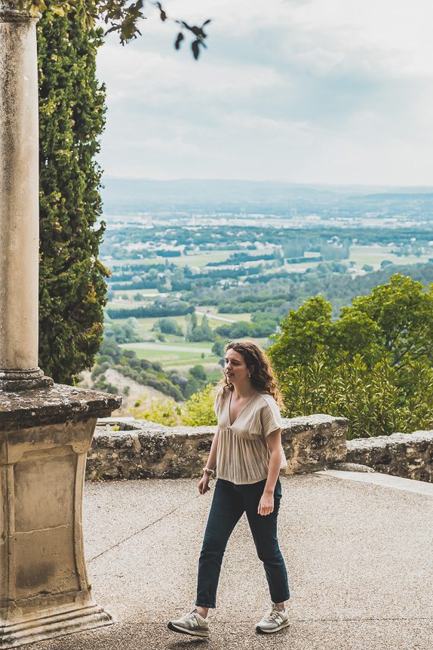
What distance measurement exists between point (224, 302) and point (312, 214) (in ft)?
95.3

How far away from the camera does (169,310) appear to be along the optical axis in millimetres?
47386

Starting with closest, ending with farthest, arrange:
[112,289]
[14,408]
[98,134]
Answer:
[14,408]
[98,134]
[112,289]

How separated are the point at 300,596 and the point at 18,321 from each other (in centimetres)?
251

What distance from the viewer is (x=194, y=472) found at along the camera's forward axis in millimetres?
9859

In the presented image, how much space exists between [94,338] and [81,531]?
797 centimetres

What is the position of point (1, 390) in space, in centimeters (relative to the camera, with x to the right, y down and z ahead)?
(-118, 36, 543)

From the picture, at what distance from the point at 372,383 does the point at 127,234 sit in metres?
41.1

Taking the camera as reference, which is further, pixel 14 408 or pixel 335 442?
pixel 335 442

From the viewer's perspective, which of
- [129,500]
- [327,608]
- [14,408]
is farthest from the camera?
[129,500]

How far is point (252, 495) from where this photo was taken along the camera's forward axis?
558 cm

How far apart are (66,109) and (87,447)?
8.00 m

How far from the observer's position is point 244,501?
18.4ft

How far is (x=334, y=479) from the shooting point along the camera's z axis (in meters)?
9.93

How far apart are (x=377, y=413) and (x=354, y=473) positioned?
3.56m

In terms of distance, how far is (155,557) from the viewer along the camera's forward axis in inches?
282

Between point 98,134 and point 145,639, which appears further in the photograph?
point 98,134

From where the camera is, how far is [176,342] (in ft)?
137

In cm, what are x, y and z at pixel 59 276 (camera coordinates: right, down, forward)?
(-203, -62, 1276)

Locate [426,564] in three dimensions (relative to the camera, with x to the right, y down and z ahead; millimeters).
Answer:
(1506, 1715, 7136)

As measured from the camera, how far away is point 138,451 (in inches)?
381

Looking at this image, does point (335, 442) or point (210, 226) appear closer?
point (335, 442)

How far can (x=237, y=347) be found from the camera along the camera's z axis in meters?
5.58
